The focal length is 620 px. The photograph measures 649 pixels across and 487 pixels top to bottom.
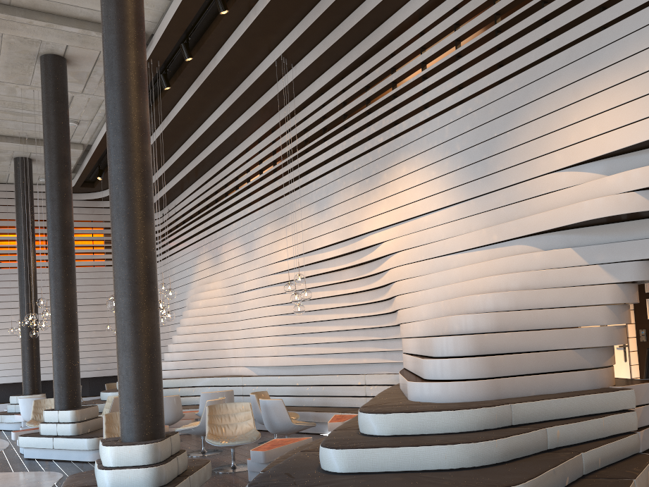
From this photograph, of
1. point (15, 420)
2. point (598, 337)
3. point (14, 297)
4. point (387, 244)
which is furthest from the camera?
point (14, 297)

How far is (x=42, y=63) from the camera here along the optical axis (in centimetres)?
970

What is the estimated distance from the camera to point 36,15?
8788 mm

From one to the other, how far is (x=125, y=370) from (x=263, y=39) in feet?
18.5

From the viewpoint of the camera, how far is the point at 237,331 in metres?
12.2

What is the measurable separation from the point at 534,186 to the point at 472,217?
854 millimetres

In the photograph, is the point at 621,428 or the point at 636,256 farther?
the point at 636,256

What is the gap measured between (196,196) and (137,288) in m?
9.74

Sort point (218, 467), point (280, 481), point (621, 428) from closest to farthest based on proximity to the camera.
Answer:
point (280, 481) → point (621, 428) → point (218, 467)

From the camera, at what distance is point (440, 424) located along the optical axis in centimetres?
433

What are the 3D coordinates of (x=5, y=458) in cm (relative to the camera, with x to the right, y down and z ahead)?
(-484, 326, 919)

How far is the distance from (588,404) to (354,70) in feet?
19.2

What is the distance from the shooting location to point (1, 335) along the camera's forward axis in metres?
16.4

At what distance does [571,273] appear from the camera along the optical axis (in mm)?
5483

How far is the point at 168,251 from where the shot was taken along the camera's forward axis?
16299 mm

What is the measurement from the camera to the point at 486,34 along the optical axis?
263 inches

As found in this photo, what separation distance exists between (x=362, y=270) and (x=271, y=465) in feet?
12.8

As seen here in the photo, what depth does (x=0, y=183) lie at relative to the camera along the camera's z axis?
1667 centimetres

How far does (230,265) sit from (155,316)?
7.19 m

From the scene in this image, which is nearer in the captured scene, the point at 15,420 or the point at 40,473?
the point at 40,473

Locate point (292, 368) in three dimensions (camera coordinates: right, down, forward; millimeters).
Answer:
(-573, 2199, 10811)

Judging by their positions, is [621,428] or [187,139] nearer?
[621,428]

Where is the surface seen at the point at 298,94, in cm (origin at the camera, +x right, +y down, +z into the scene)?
(-41, -235, 1023)
